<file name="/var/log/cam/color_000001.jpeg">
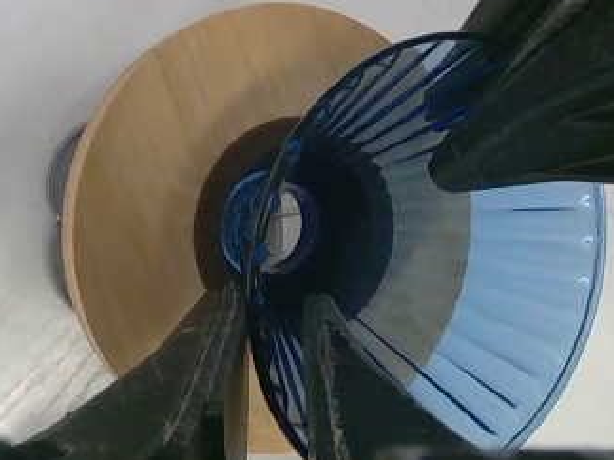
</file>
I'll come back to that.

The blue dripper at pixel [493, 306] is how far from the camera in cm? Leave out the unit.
18.7
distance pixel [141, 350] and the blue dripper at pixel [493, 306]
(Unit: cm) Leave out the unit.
8.7
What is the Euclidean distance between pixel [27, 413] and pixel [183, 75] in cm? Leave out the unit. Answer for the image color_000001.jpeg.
14.3
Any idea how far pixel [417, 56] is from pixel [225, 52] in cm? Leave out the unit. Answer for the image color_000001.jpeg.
5.7
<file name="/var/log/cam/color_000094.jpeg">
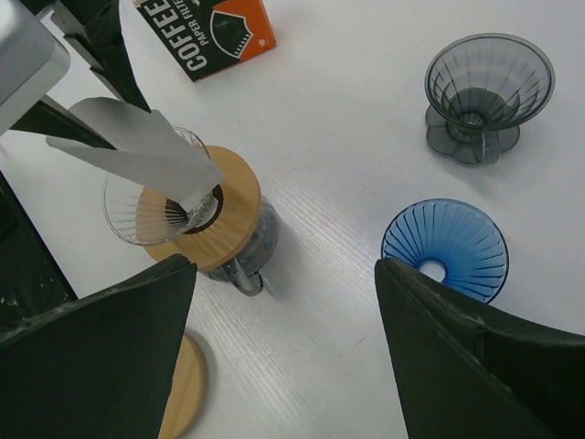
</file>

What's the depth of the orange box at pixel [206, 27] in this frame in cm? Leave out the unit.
44.7
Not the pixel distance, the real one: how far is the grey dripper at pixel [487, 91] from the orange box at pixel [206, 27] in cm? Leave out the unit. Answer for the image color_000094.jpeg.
33.7
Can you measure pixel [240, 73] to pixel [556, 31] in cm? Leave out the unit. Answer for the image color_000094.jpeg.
38.5
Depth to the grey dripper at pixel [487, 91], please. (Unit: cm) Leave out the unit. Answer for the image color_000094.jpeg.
36.6
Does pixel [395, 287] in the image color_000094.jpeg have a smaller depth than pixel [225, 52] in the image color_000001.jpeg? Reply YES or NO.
YES
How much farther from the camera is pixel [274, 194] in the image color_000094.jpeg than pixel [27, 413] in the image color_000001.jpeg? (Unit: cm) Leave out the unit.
17.0
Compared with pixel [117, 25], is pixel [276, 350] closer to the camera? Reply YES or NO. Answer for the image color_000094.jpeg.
NO
